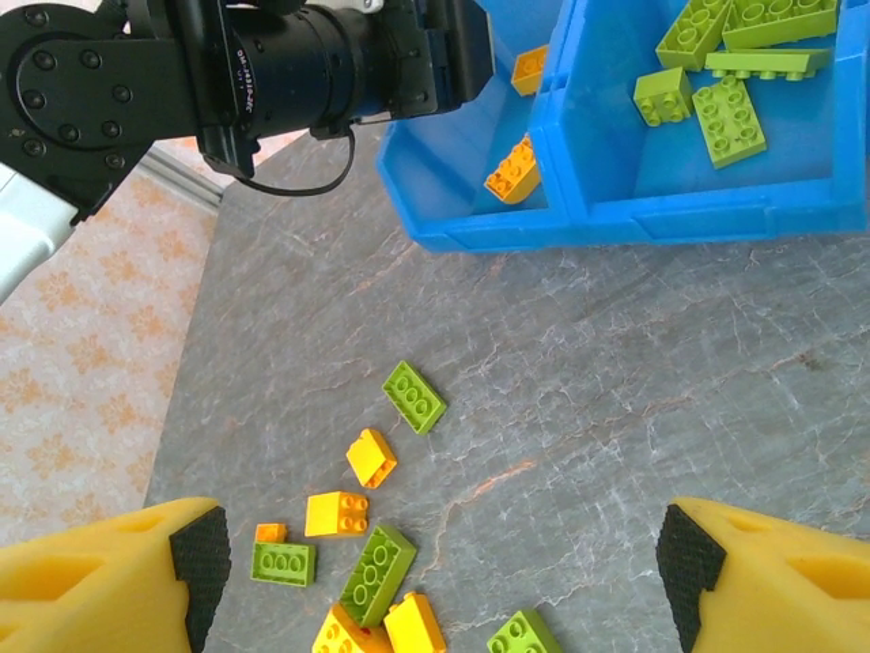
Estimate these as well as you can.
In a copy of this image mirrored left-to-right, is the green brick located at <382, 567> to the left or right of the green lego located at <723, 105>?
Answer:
Right.
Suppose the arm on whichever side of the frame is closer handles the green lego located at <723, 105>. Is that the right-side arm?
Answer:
Yes.
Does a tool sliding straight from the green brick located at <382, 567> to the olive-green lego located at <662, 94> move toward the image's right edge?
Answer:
Yes.
